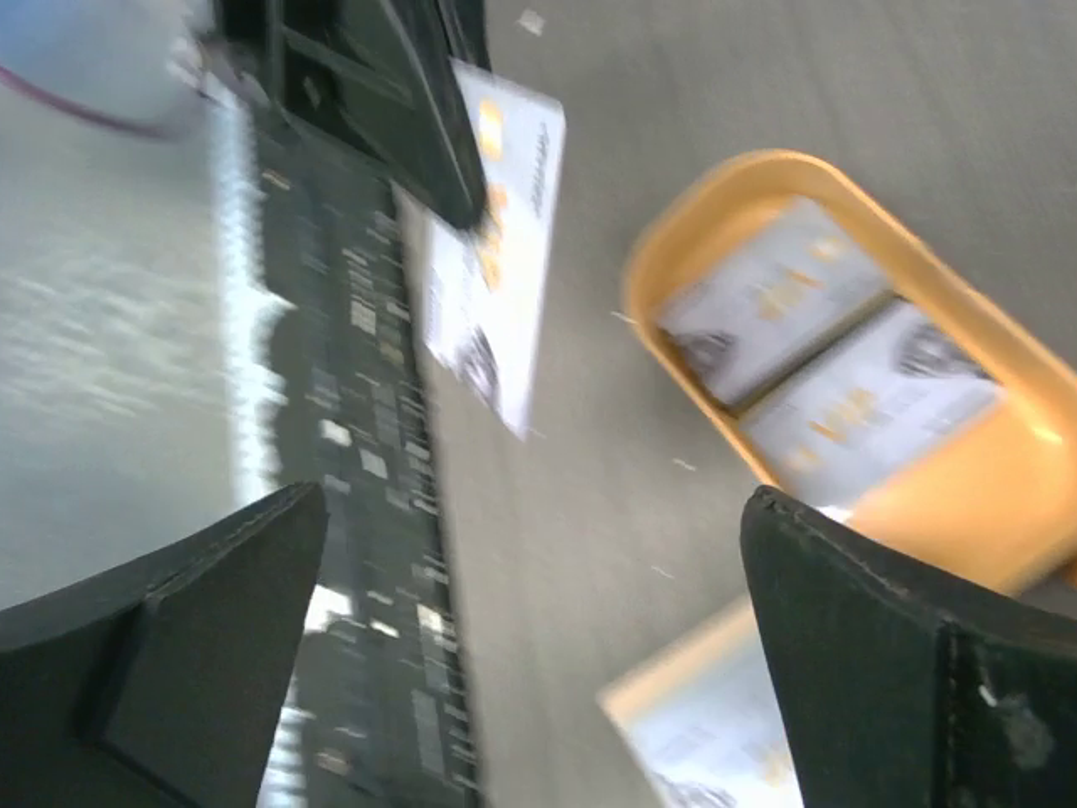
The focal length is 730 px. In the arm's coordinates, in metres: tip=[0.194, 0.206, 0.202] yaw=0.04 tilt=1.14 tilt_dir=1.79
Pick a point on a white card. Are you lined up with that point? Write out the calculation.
White card: pixel (488, 265)
Where the gripper would land if it went straight down: (694, 545)
Error right in the picture ~ -0.019 m
Error up in the picture ~ 0.062 m
Picture right, in the arm's axes = (cos(yaw), sin(yaw)) = (cos(0.04), sin(0.04)) = (0.999, 0.040)
Picture up, in the arm's axes = (-sin(yaw), cos(yaw)) = (-0.040, 0.999)
Move = error right * picture right + error up * picture up = -0.019 * (0.999, 0.040) + 0.062 * (-0.040, 0.999) = (-0.021, 0.061) m
Goal = tip + move = (0.194, 0.206) + (-0.021, 0.061) = (0.173, 0.267) m
Distance to move = sqrt((-0.021)**2 + 0.061**2) = 0.065 m
Lined up (within 0.02 m)? 0.065 >= 0.02, so no
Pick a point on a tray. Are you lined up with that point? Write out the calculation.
Tray: pixel (1047, 446)
Where the gripper would land if it went straight down: (694, 545)
Error right in the picture ~ 0.136 m
Error up in the picture ~ 0.032 m
Picture right, in the arm's axes = (cos(yaw), sin(yaw)) = (cos(0.04), sin(0.04)) = (0.999, 0.040)
Picture up, in the arm's axes = (-sin(yaw), cos(yaw)) = (-0.040, 0.999)
Move = error right * picture right + error up * picture up = 0.136 * (0.999, 0.040) + 0.032 * (-0.040, 0.999) = (0.135, 0.037) m
Goal = tip + move = (0.194, 0.206) + (0.135, 0.037) = (0.329, 0.243) m
Distance to move = sqrt(0.135**2 + 0.037**2) = 0.140 m
Lined up (within 0.02 m)? 0.140 >= 0.02, so no
